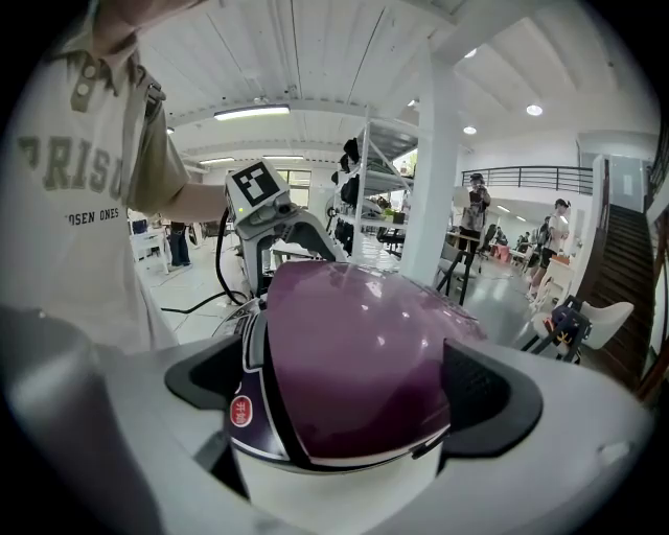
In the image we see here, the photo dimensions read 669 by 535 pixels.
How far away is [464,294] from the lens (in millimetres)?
1148

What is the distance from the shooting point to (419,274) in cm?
119.7

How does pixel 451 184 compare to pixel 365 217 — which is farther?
pixel 365 217

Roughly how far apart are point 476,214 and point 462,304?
4.842 ft

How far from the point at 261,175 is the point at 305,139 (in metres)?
4.40

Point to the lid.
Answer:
(361, 345)

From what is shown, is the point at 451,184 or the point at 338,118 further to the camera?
the point at 338,118

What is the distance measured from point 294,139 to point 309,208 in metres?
2.54

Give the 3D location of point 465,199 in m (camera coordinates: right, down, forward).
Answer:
(1.557, -0.790, 1.546)

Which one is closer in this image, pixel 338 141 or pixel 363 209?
pixel 363 209

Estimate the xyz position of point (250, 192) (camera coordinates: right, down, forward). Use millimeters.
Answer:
(-119, -94, 184)

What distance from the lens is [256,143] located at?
3296 millimetres

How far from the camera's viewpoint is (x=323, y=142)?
11.533 feet

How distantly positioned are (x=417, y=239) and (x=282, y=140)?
4.27 meters

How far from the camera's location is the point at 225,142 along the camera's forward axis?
9.830 feet

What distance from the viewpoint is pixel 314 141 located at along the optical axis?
3472mm

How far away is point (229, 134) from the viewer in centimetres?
261.8

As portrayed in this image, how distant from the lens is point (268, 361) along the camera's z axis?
116 mm
